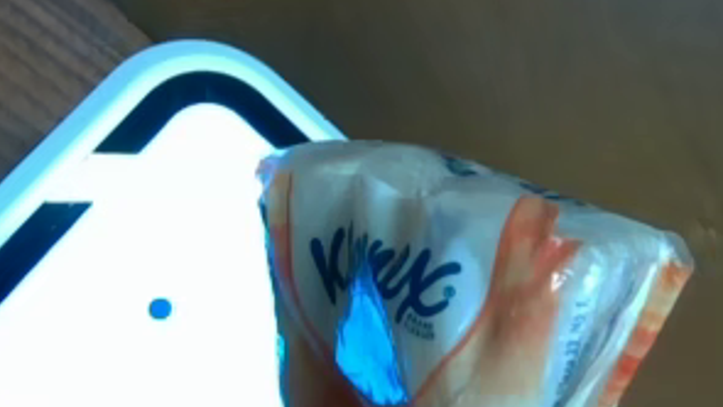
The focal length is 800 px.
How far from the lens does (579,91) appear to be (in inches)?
9.26

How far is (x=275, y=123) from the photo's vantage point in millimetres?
176

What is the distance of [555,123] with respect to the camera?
24.6 cm

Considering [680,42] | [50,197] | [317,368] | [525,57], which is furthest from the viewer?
[525,57]

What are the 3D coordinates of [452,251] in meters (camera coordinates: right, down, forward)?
(0.009, 0.005, 0.078)

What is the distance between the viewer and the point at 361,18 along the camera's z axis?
254 mm

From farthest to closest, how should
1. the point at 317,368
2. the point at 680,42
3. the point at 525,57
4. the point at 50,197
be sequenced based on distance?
the point at 525,57 → the point at 680,42 → the point at 50,197 → the point at 317,368

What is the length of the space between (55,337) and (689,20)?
0.170 meters

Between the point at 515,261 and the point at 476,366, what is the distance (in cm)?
1.1

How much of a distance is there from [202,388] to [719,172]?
160 millimetres

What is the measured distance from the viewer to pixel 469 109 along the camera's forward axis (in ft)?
0.844

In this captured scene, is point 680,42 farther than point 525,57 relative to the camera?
No

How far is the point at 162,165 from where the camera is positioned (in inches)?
6.54

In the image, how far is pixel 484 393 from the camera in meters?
0.076

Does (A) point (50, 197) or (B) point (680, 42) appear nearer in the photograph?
(A) point (50, 197)

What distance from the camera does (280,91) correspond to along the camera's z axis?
0.584ft

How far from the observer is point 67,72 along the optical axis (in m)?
0.249

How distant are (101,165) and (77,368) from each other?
39 millimetres

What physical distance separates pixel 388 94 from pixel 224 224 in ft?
0.367

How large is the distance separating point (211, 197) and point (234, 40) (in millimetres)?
125

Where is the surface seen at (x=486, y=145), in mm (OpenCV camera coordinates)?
(42, -19, 263)

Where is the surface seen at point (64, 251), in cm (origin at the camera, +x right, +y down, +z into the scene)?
(-5.5, 0.9, 15.7)
